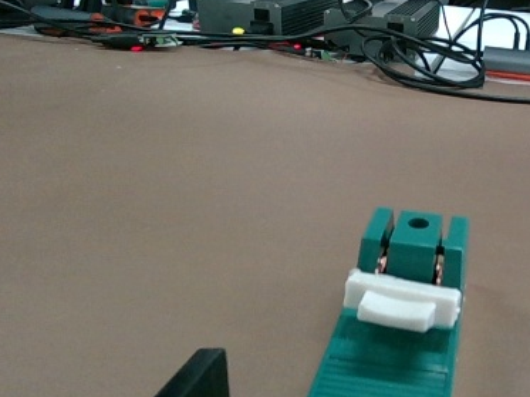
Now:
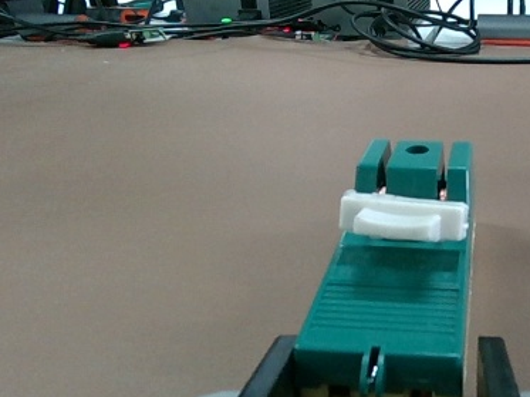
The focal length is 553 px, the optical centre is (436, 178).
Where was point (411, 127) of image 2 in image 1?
[412, 168]
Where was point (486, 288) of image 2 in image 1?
[472, 355]
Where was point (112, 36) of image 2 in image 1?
[126, 39]
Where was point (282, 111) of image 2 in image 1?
[289, 140]
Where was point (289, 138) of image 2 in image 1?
[294, 172]
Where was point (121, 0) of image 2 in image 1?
out of view
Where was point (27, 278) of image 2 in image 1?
[45, 310]
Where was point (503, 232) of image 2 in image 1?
[491, 295]
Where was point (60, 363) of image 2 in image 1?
out of view
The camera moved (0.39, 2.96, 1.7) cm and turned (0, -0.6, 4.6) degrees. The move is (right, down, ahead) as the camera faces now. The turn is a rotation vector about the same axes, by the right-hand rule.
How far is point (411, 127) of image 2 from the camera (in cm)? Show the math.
Match in image 1: (412, 168)
Lens distortion: small
Without the rotation = (412, 168) rotated by (0, 0.6, -4.6) degrees = (417, 170)
Shift in y = 170 - 127 = 43 px
Pixels from centre = 170 - 178 = -8 px
Depth = (focal length * move down - pixels from centre * move ahead) / shift = (553 * 2.96 - (-8) * 1.7) / 43 = (1636.88 - (-13.6)) / 43 = 1650.48 / 43 = 38.4 cm
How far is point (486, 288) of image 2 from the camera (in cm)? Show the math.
Match in image 1: (472, 355)
Lens distortion: small
Without the rotation = (472, 355) rotated by (0, 0.6, -4.6) degrees = (492, 351)
Shift in y = 351 - 288 = 63 px
Pixels from centre = 351 - 178 = 173 px
Depth = (focal length * move down - pixels from centre * move ahead) / shift = (553 * 2.96 - 173 * 1.7) / 63 = (1636.88 - 294.1) / 63 = 1342.78 / 63 = 21.3 cm
